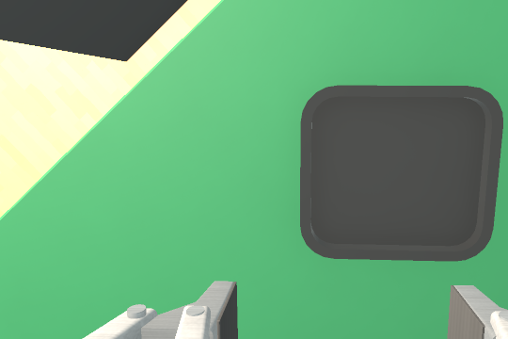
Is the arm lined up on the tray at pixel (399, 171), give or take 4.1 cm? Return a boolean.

False

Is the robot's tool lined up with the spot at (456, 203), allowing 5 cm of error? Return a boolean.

False

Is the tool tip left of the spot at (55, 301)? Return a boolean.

False

